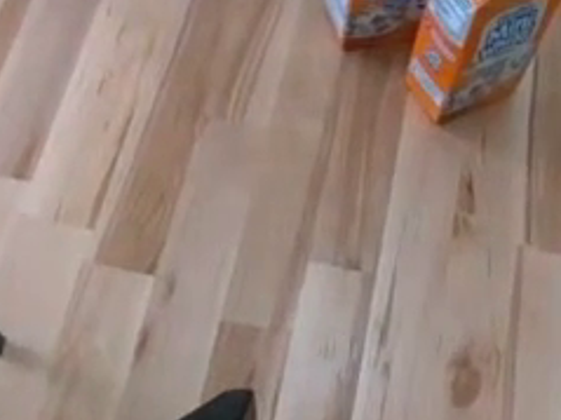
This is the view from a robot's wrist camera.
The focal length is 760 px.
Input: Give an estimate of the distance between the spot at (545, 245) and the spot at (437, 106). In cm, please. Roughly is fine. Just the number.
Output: 12
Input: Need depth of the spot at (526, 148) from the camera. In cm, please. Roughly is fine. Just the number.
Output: 53
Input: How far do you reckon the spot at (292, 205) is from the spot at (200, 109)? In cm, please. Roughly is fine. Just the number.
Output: 9
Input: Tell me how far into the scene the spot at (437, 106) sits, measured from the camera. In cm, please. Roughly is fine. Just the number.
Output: 52
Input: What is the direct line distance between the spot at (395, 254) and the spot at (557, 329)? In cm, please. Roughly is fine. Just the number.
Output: 11
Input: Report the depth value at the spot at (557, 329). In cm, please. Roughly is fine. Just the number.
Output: 47
